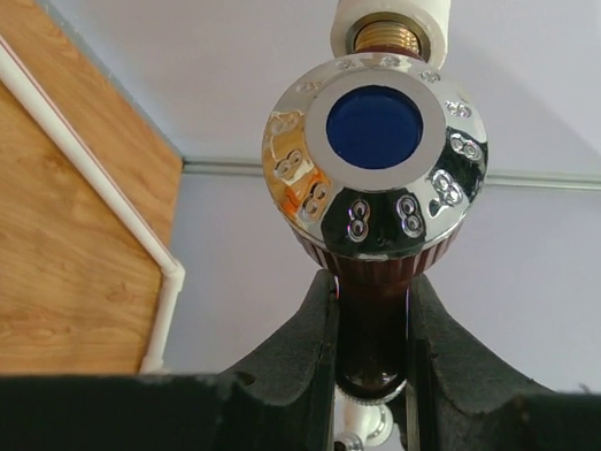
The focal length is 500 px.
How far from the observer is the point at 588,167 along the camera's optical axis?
3.015 ft

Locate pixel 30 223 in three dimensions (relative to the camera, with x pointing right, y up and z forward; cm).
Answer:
(-29.1, 0.2, 59.5)

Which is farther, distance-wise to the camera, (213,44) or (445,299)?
(445,299)

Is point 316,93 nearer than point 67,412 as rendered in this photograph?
No

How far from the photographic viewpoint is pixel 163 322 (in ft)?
3.004

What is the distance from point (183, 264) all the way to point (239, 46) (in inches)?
19.57

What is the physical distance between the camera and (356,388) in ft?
0.404

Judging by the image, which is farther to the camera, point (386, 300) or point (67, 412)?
point (386, 300)

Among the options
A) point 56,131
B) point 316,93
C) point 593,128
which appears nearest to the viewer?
point 316,93

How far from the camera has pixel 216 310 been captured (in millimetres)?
996

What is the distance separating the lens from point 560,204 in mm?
971

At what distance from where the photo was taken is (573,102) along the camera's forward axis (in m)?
0.709

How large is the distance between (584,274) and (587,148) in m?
0.258

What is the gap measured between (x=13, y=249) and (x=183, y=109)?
37.8 cm

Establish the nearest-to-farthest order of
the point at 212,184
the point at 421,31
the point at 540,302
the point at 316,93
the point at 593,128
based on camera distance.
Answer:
1. the point at 316,93
2. the point at 421,31
3. the point at 593,128
4. the point at 540,302
5. the point at 212,184

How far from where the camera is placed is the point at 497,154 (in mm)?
907

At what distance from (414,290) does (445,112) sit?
0.043 meters

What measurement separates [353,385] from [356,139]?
0.206 ft

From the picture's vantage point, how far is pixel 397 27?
0.480 feet

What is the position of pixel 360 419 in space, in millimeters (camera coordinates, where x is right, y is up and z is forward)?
(47, -149, 380)

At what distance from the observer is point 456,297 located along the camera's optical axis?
3.100ft

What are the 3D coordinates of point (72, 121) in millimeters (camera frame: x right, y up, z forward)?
(-277, 129, 661)

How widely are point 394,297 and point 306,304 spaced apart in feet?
0.070
